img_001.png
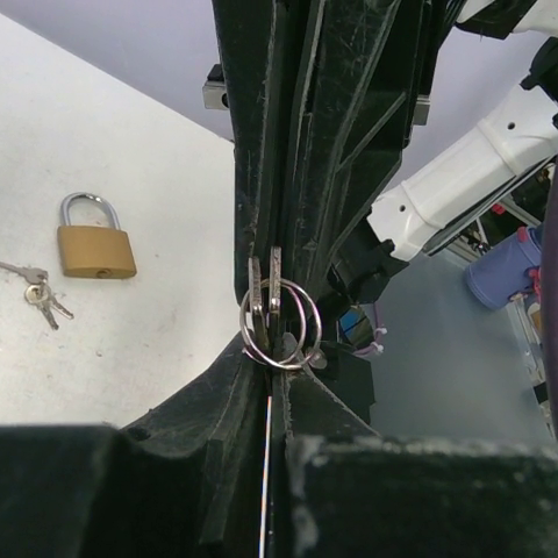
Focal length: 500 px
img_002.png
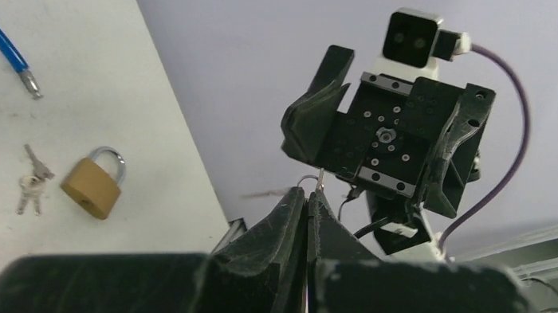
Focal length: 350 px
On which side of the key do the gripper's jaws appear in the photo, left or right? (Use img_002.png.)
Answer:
Right.
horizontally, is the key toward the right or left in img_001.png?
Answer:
Left.
